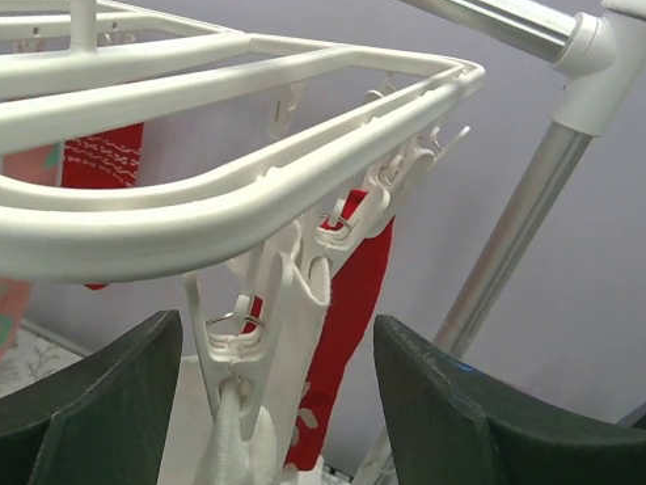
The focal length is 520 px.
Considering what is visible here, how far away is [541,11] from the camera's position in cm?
23.7

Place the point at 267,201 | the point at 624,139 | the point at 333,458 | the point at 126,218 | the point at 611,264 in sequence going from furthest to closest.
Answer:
the point at 333,458, the point at 611,264, the point at 624,139, the point at 267,201, the point at 126,218

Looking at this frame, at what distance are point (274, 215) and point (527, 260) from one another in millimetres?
468

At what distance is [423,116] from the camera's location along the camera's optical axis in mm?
213

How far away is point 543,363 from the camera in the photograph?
583 millimetres

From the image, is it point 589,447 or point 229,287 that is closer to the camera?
point 589,447

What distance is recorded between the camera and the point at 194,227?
10.4 cm

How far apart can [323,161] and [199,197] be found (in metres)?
0.046

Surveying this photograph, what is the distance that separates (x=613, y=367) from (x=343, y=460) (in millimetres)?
352

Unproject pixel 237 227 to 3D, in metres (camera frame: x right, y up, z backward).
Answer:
(-0.019, 0.003, -0.112)

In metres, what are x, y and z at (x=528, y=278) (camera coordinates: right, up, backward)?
(0.211, -0.038, -0.544)

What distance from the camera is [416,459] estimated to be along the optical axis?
103 mm

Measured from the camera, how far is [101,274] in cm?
9.7

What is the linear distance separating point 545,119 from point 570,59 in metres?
0.257

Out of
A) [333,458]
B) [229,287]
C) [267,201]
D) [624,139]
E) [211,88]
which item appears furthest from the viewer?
[333,458]

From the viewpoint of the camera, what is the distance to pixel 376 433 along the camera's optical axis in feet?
2.190

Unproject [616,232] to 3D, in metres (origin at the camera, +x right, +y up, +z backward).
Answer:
(0.279, 0.009, -0.512)

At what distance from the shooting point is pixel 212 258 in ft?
0.358

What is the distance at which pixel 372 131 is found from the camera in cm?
17.7

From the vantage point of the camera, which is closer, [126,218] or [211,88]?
[126,218]

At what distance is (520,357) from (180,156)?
0.438 m

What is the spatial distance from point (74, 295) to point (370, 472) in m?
0.476
